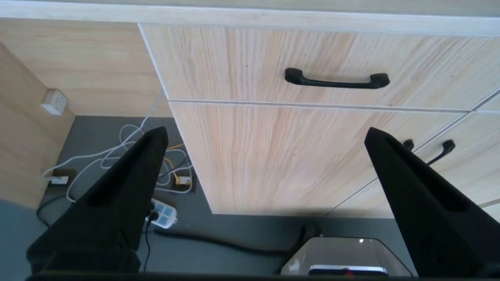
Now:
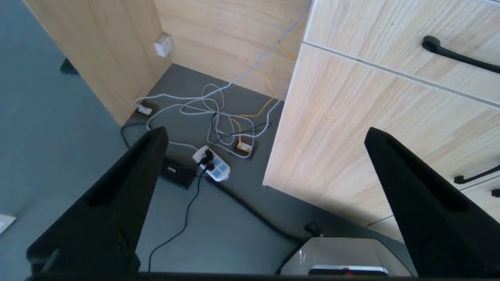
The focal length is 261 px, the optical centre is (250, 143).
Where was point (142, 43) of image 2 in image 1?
[24, 111]
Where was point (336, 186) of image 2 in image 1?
[280, 197]
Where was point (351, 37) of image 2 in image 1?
[214, 86]
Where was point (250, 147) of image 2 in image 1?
[189, 178]
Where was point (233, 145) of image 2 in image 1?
[171, 183]
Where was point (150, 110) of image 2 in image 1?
[66, 178]
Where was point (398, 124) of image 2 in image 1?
[304, 141]
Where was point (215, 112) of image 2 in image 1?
hidden
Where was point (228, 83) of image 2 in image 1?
[144, 118]
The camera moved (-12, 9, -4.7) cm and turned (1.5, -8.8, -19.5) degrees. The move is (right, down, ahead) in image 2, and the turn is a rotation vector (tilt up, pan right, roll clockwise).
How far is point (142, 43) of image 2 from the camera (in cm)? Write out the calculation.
In image 1: (24, 111)
Lens distortion: small
With the camera's turn undone = (24, 111) rotated by (-1.5, 8.8, 19.5) degrees = (106, 61)
Disparity in x = 106 − 142 = -36 px
Pixels from centre = 106 − 250 = -144 px
Depth = (focal length × move right − pixels from centre × move ahead) ÷ disparity = (261 × (-12) − (-144) × (-4.7)) ÷ (-36) = (-3132 − 676.8) ÷ (-36) = -3808.8 ÷ (-36) = 105.8 cm
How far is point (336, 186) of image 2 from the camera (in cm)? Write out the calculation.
In image 1: (280, 197)
Lens distortion: small
With the camera's turn undone = (280, 197) rotated by (-1.5, 8.8, 19.5) degrees = (299, 219)
Disparity in x = 299 − 336 = -37 px
Pixels from centre = 299 − 250 = 49 px
Depth = (focal length × move right − pixels from centre × move ahead) ÷ disparity = (261 × (-12) − 49 × (-4.7)) ÷ (-37) = (-3132 − (-230.3)) ÷ (-37) = -2901.7 ÷ (-37) = 78.4 cm
